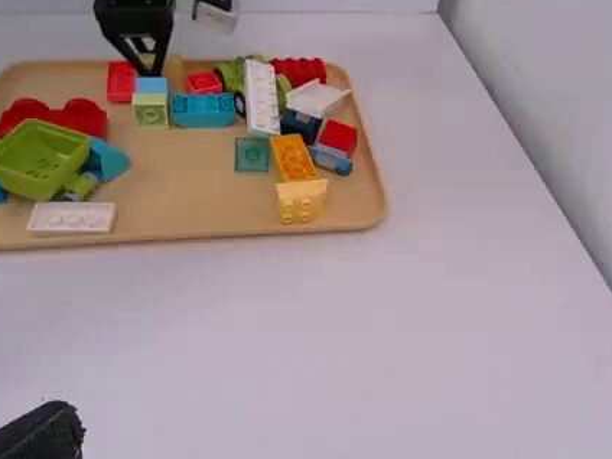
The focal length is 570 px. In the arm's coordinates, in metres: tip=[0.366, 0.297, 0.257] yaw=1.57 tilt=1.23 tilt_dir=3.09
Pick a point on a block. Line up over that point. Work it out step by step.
Block: at (302, 198)
Spot straight below the gripper: below the image
Gap right in the image ≈ -0.011 m
Gap up in the image ≈ 0.325 m
Image right, in the arm's axes = (cos(yaw), sin(yaw)) = (cos(1.57), sin(1.57)) = (0.001, 1.000)
Image up, in the arm's axes = (-sin(yaw), cos(yaw)) = (-1.000, 0.001)
Move = gap right * image right + gap up * image up = -0.011 * (0.001, 1.000) + 0.325 * (-1.000, 0.001) = (-0.325, -0.011) m
Goal = tip + move = (0.366, 0.297) + (-0.325, -0.011) = (0.041, 0.286) m
Distance to move = sqrt((-0.325)^2 + (-0.011)^2) = 0.325 m
Already lined up (within 0.02 m)? 0.325 >= 0.02, so no
